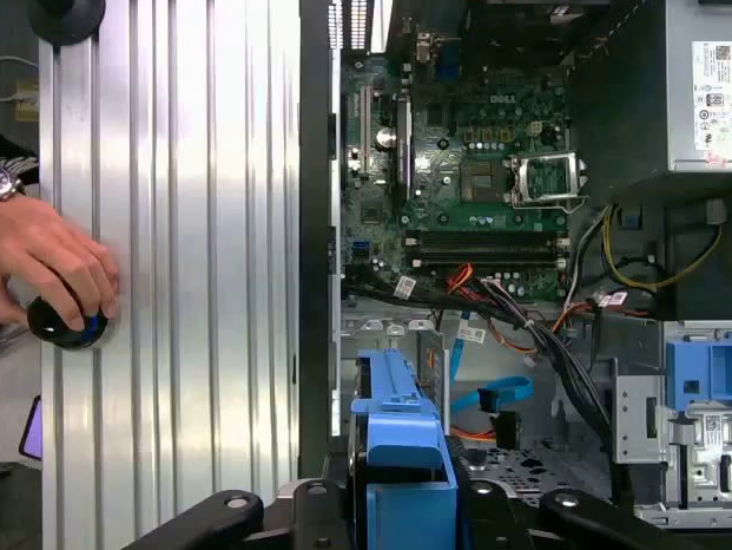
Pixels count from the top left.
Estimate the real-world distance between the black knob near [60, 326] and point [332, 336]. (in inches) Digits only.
11.1

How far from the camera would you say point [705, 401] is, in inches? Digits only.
12.6

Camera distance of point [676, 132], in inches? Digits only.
13.0

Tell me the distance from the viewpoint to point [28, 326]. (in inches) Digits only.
16.7

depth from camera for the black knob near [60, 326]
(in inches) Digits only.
16.6

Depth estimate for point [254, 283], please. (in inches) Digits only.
18.9

